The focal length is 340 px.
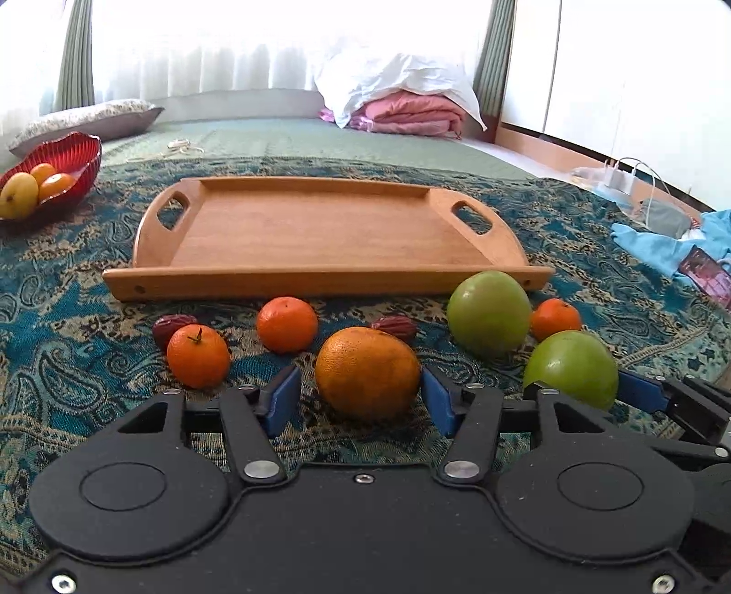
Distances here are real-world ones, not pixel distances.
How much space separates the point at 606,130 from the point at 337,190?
3.868 ft

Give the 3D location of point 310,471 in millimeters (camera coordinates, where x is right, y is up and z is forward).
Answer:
(-10, -36, 60)

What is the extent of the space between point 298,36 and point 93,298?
164.3 cm

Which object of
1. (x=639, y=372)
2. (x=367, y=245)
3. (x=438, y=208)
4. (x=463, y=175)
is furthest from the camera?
(x=463, y=175)

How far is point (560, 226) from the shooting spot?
0.47 m

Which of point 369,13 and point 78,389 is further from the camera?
point 369,13

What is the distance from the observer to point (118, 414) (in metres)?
0.13

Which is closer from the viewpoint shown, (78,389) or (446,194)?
(78,389)

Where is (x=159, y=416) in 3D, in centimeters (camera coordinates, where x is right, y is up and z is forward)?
(-5.8, -3.7, 8.0)

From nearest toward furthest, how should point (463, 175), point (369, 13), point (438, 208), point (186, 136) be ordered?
point (438, 208) → point (463, 175) → point (186, 136) → point (369, 13)

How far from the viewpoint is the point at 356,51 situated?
1303mm

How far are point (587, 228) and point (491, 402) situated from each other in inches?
23.09

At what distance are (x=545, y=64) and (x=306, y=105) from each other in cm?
118.5

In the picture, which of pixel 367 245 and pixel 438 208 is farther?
pixel 438 208

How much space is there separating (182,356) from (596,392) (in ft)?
0.69

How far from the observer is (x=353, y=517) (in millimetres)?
48

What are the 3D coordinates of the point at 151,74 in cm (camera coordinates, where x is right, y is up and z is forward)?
(-103.7, 104.5, 118.4)

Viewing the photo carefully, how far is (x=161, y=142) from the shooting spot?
2.709 ft

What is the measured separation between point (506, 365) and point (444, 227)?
0.22 metres

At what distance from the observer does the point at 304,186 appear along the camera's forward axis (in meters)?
0.44

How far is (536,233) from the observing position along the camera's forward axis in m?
0.45

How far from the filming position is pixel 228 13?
3.710 feet

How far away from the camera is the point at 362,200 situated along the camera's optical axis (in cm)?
42.9
